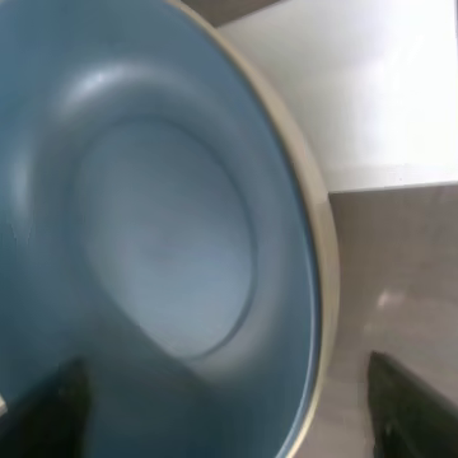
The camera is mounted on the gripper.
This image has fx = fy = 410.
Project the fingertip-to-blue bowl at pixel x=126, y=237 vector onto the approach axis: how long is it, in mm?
Close to 123 millimeters.

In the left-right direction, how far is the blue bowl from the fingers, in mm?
49 millimeters left, approximately.

